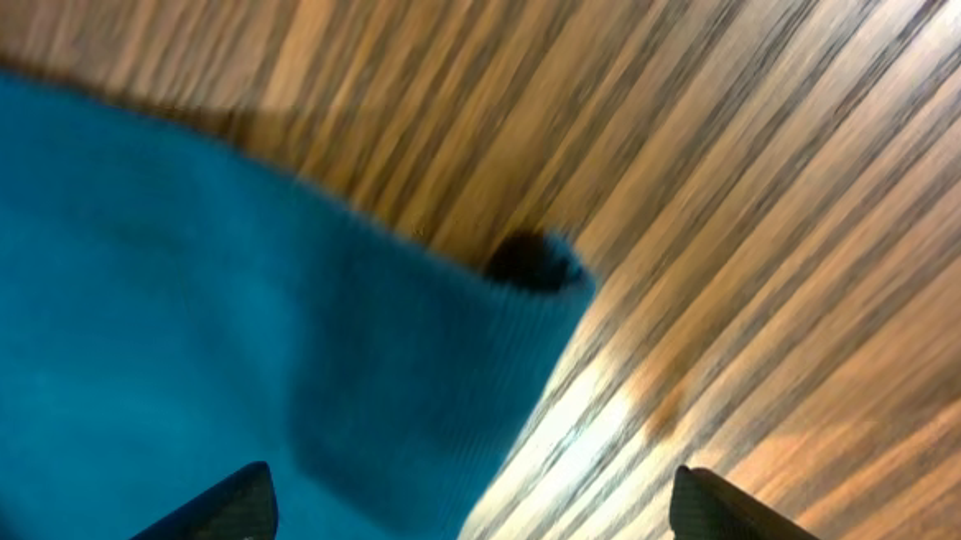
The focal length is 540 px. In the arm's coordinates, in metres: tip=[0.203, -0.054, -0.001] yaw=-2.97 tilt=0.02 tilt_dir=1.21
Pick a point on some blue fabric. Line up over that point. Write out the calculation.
Blue fabric: pixel (214, 330)
Spot straight below the gripper: (484, 463)
Offset right in the picture ≈ -0.047 m
Offset up in the picture ≈ 0.026 m
Picture right, in the arm's axes = (cos(yaw), sin(yaw)) = (cos(-2.97), sin(-2.97)) = (-0.985, -0.171)
Picture up, in the arm's axes = (-sin(yaw), cos(yaw)) = (0.171, -0.985)
Move = offset right × picture right + offset up × picture up = -0.047 × (-0.985, -0.171) + 0.026 × (0.171, -0.985) = (0.051, -0.018) m
Goal = tip + move = (0.203, -0.054) + (0.051, -0.018) = (0.254, -0.072) m
Distance to move = √(0.051² + (-0.018)²) = 0.054 m
Lined up already (within 0.02 m)? 0.054 ≥ 0.02, so no
